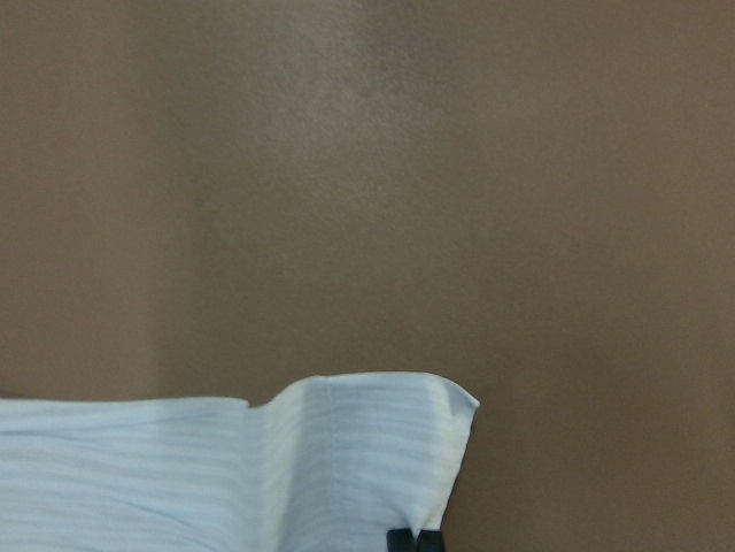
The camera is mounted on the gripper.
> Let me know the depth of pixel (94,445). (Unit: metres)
0.173 metres
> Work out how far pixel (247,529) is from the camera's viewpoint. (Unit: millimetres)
169 millimetres
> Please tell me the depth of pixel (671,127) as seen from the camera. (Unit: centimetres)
18.5 centimetres
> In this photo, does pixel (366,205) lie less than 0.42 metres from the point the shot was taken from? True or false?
true
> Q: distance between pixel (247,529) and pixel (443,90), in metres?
0.161 metres
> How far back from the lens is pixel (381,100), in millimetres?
188 millimetres
